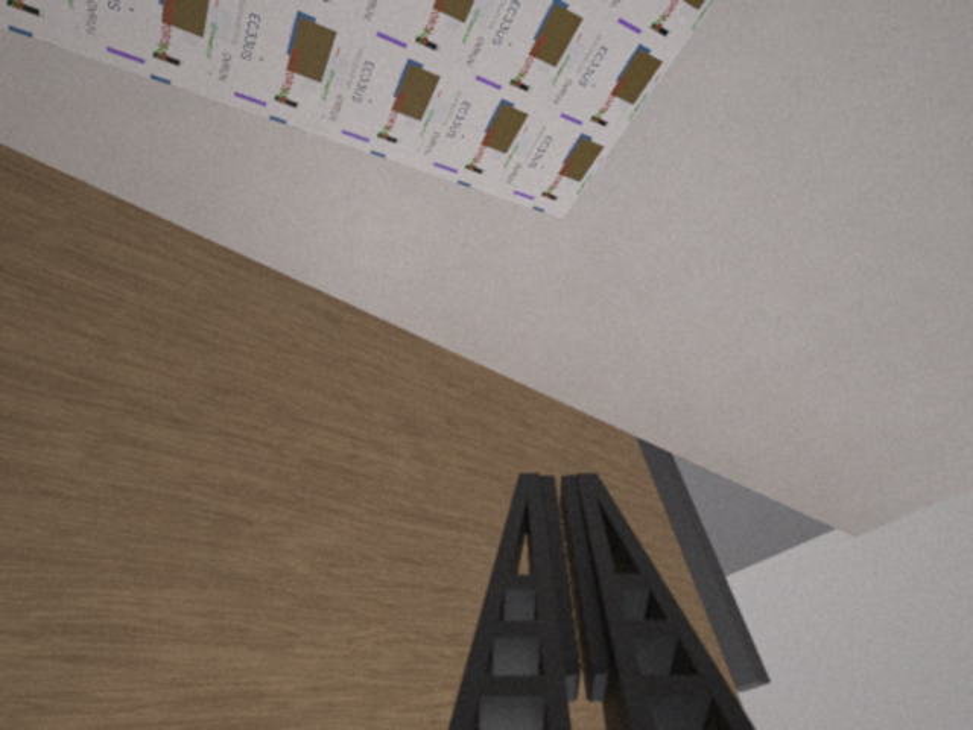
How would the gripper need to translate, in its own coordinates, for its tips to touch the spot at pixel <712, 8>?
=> 9.8 centimeters right, 5.9 centimeters up and 27.1 centimeters forward
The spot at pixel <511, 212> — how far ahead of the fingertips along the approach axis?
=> Roughly 29.1 centimeters
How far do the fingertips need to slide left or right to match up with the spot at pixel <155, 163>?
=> 17.7 centimeters left
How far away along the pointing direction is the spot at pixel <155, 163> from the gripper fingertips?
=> Roughly 24.0 centimeters
